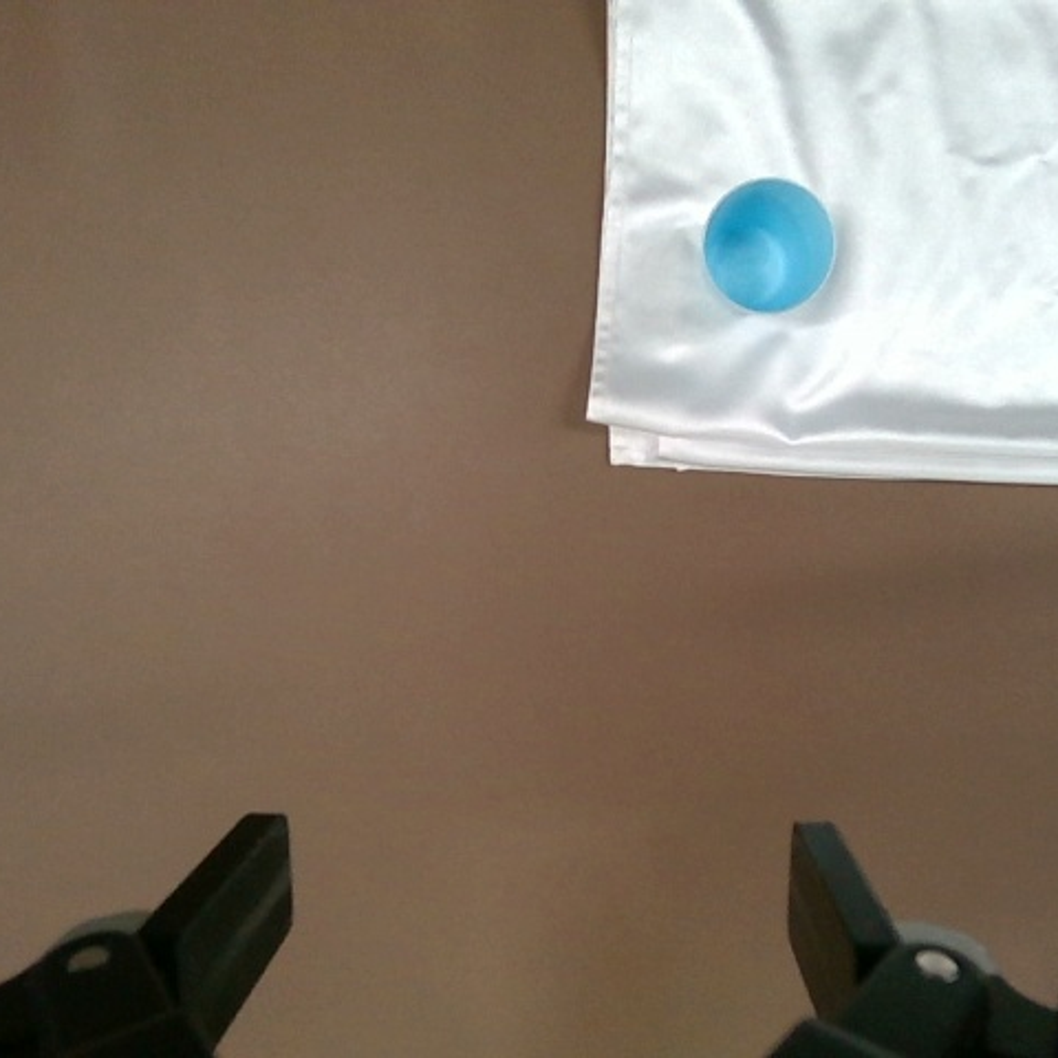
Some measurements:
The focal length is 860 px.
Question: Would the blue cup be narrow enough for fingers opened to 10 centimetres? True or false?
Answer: True.

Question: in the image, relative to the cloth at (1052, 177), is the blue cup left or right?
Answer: Left.

